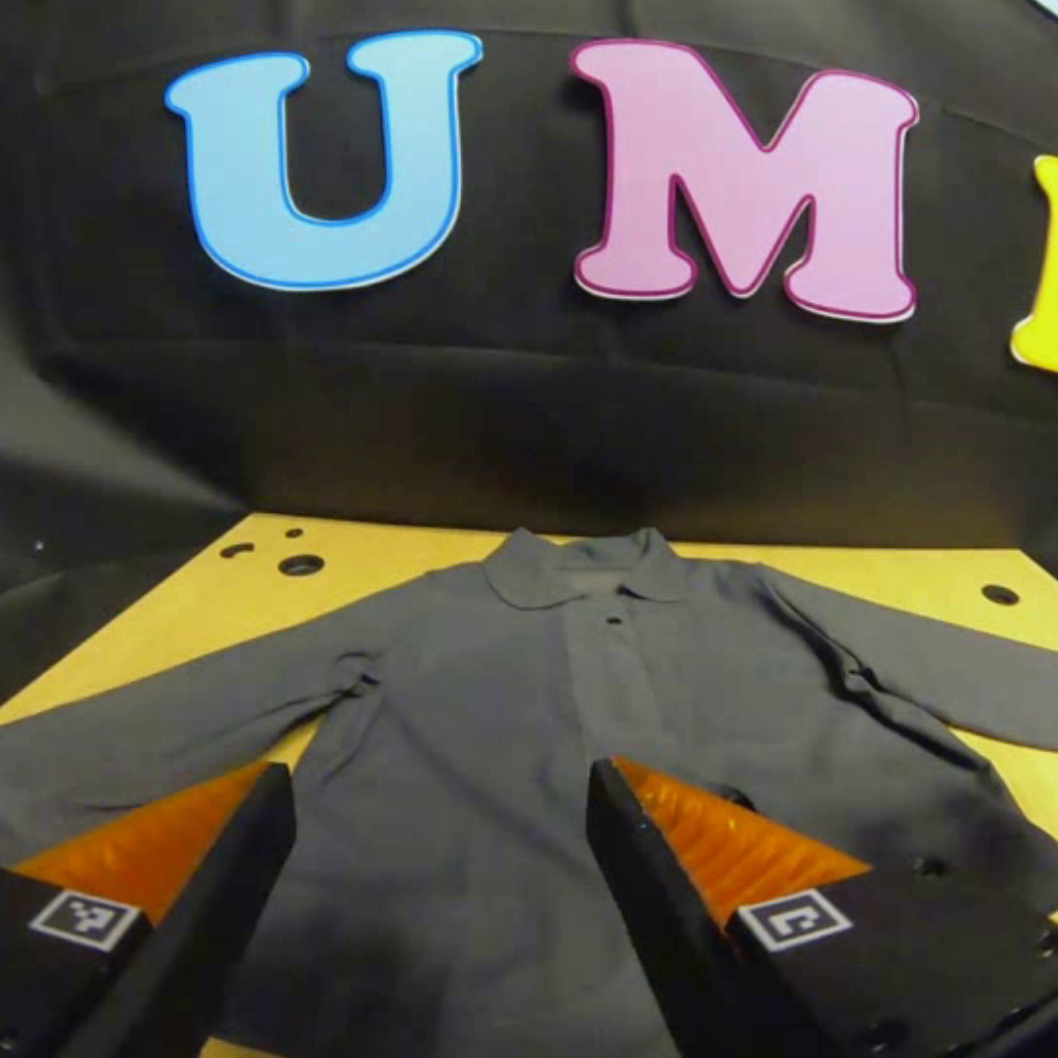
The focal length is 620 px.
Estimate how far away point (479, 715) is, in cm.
41.3
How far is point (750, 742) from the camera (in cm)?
34.8
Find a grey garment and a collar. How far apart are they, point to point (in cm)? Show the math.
Grey garment: pixel (438, 971), depth ≈ 21.9 cm
Collar: pixel (639, 555), depth ≈ 64.1 cm
Difference in the image plane ≈ 28.4 cm
Depth difference = 64.1 - 21.9 = 42.2 cm
Distance = √(difference in the image plane² + depth difference²) = √(28.4² + 42.2²) = 50.9 cm
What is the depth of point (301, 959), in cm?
22.3
